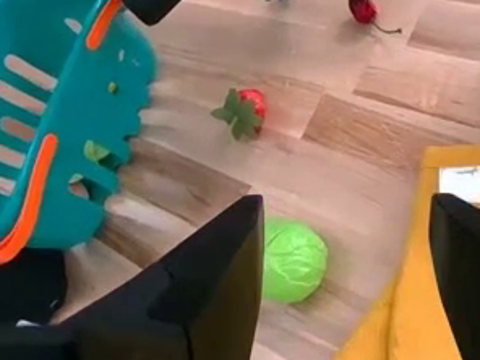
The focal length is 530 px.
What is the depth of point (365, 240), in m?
0.327
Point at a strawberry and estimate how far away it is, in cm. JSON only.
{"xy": [245, 109], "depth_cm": 37.3}
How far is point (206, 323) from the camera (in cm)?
6.6
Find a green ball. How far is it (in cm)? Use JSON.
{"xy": [295, 247], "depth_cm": 30.4}
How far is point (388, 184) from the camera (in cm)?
33.8
